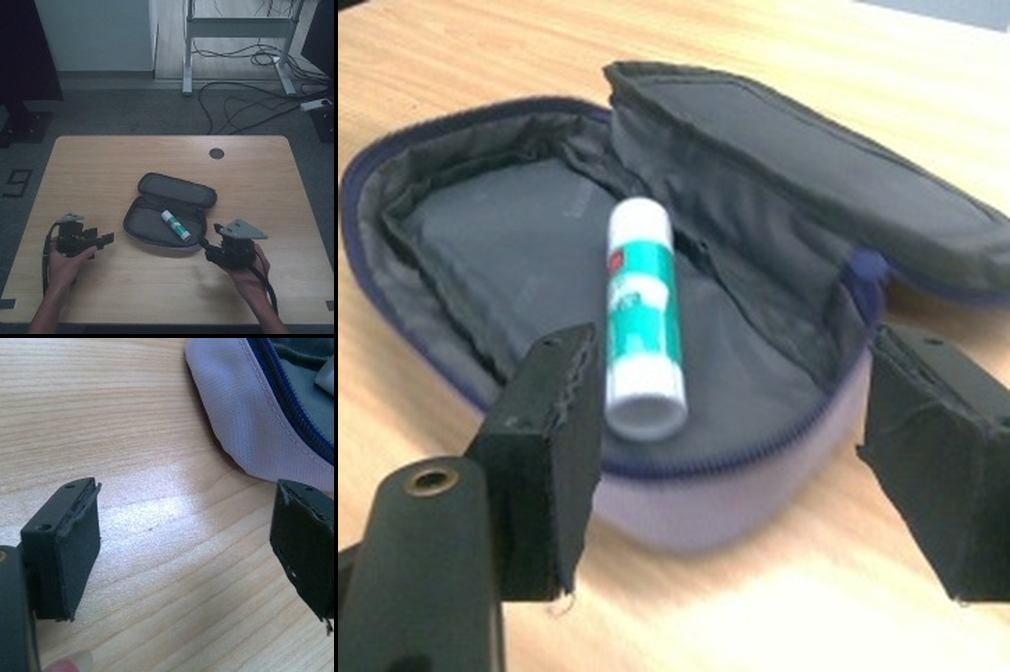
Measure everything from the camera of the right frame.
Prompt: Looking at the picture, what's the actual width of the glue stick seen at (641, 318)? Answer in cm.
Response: ~2.4 cm

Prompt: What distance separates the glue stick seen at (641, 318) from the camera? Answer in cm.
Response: ~20.2 cm

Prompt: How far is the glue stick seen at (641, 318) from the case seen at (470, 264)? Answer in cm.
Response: ~9.3 cm

